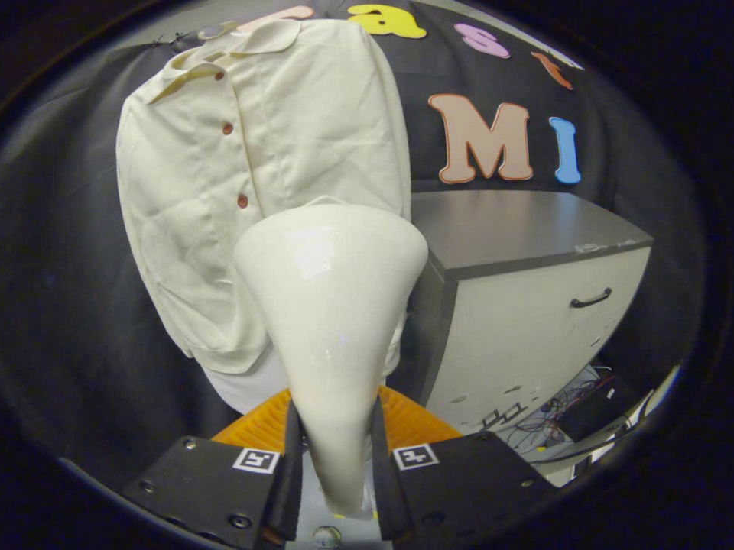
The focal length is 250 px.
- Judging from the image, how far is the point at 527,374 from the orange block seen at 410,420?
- 423 millimeters.
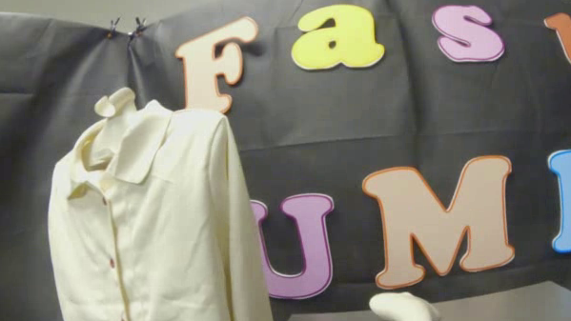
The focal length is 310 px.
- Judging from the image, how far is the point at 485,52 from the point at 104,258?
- 943 millimeters.
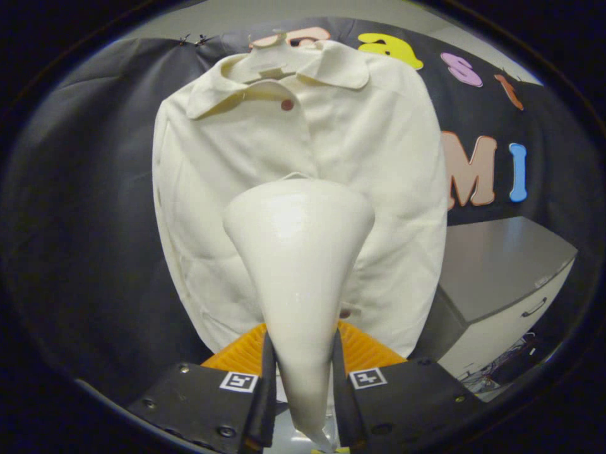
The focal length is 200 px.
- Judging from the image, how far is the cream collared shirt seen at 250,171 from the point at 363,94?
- 161 millimeters.
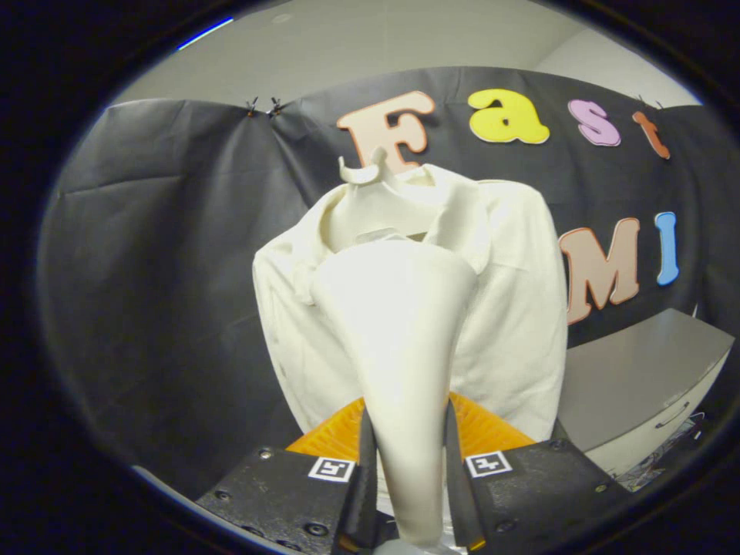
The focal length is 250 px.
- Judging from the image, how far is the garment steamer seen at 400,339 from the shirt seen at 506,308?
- 186 millimeters.
